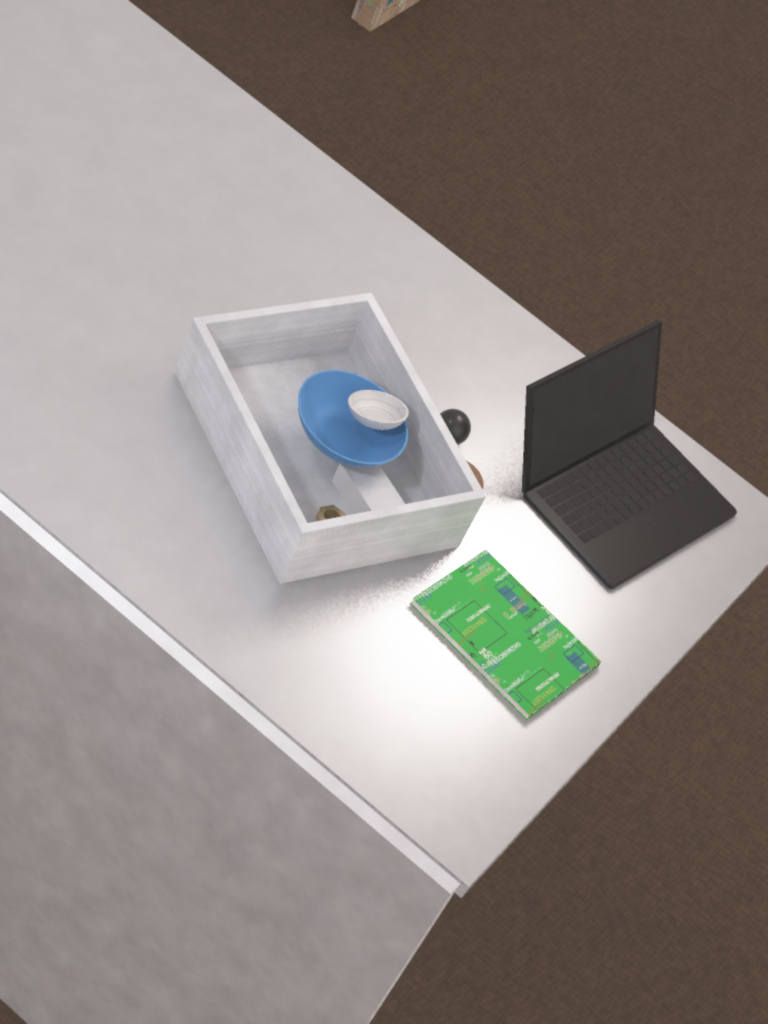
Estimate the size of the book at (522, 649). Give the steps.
Real size ≈ 24.1 cm
Endpoints: (447, 574), (564, 691)
Apparent size = √((564 - 447)² + (691 - 574)²) = 165 px
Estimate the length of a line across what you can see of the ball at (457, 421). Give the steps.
Real size ≈ 5.0 cm
Endpoints: (450, 409), (466, 438)
Apparent size = √((466 - 450)² + (438 - 409)²) = 33 px
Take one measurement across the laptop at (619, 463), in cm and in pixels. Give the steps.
Real size ≈ 32.9 cm
Endpoints: (570, 364), (666, 556)
Apparent size = √((666 - 570)² + (556 - 364)²) = 215 px
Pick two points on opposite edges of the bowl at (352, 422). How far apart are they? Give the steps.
Real size ≈ 16.4 cm
Endpoints: (319, 372), (380, 464)
Apparent size = √((380 - 319)² + (464 - 372)²) = 110 px
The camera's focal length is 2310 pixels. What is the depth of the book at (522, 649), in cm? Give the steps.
Distance from the camera = focal length × real size / apparent size = 2310 × 24.1 / 165 = 337.4 cm
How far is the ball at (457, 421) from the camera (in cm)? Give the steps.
Distance from the camera = focal length × real size / apparent size = 2310 × 5.0 / 33 = 350.0 cm
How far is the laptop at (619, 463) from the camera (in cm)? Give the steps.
Distance from the camera = focal length × real size / apparent size = 2310 × 32.9 / 215 = 353.5 cm
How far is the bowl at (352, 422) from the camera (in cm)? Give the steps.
Distance from the camera = focal length × real size / apparent size = 2310 × 16.4 / 110 = 344.4 cm
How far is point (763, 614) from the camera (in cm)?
461.9
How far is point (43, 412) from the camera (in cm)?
332.1
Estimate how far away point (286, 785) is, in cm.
285.1
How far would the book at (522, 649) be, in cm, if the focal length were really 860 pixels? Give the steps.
Distance from the camera = focal length × real size / apparent size = 860 × 24.1 / 165 = 125.6 cm
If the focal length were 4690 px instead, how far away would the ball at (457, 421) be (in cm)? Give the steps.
Distance from the camera = focal length × real size / apparent size = 4690 × 5.0 / 33 = 710.6 cm
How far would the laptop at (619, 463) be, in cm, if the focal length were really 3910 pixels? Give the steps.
Distance from the camera = focal length × real size / apparent size = 3910 × 32.9 / 215 = 598.3 cm
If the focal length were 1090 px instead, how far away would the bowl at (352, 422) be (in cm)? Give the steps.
Distance from the camera = focal length × real size / apparent size = 1090 × 16.4 / 110 = 162.5 cm
